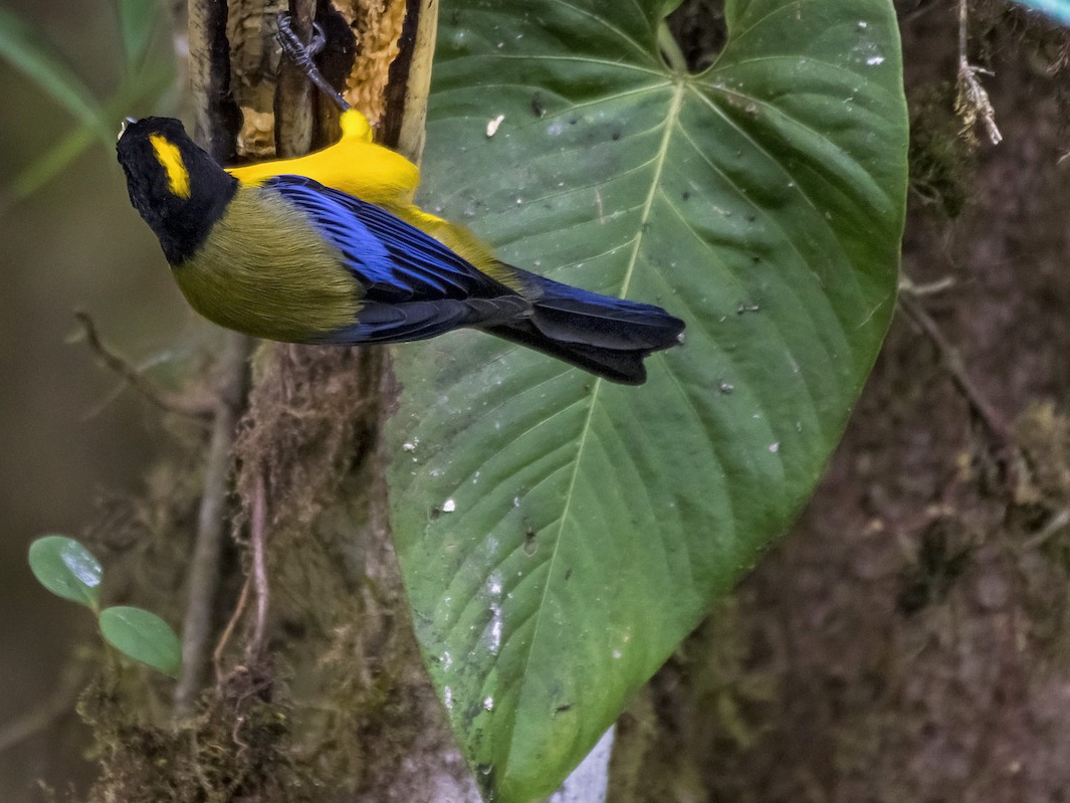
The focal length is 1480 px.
**Question:** What's the overall length of the bird at pixel x=358, y=257?
**Answer:** Somewhere around 15.9 centimetres.

**Question:** How wide does the hand have to open to take the bird at pixel x=358, y=257?
**Answer:** 5.7 centimetres or so.

**Question:** Looking at the thin twig at pixel x=210, y=530, how wide is it?
**Answer:** Looks like 0.9 centimetres.

**Question:** Which has more distance from the camera: the bird at pixel x=358, y=257 or the thin twig at pixel x=210, y=530?
**Answer:** It would be the thin twig.

